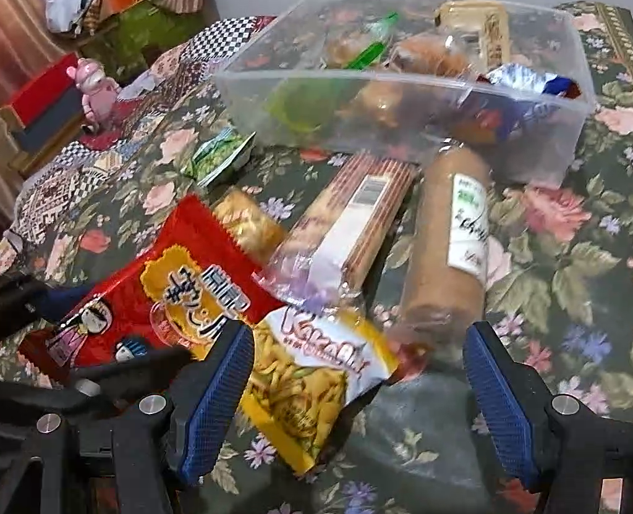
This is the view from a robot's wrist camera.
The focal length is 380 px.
Give me the direct distance from the yellow Kakao bag at (306, 376) to the pink toy at (93, 92). Give it in mm. Use a full sentence.
Taking depth into account, the yellow Kakao bag at (306, 376) and the pink toy at (93, 92) are 1079 mm apart.

Work out which of the patchwork blanket at (77, 178) and the pink toy at (93, 92) is closer to the camera. Use a full sentence.
Of the patchwork blanket at (77, 178) and the pink toy at (93, 92), the camera is closer to the patchwork blanket.

Tell me if the green packet at (219, 157) is beyond 180 mm from the camera. Reply YES or NO.
YES

Tell me how far into the scene the yellow Kakao bag at (306, 376) sits, measured from the camera. Give it in mm. Use a full sentence.
The distance between the lens and the yellow Kakao bag at (306, 376) is 148 mm.

How far do you reckon the floral bedspread at (584, 271) is from the patchwork blanket at (77, 178) in mm? Use a full sentence.
Measured point to point, the floral bedspread at (584, 271) and the patchwork blanket at (77, 178) are 872 mm apart.

In terms of distance to the camera, which is greater: the point at (154, 213) or the floral bedspread at (584, 271)? Use a full sentence.
Given the point at (154, 213) and the floral bedspread at (584, 271), the farther one from the lens is the point at (154, 213).

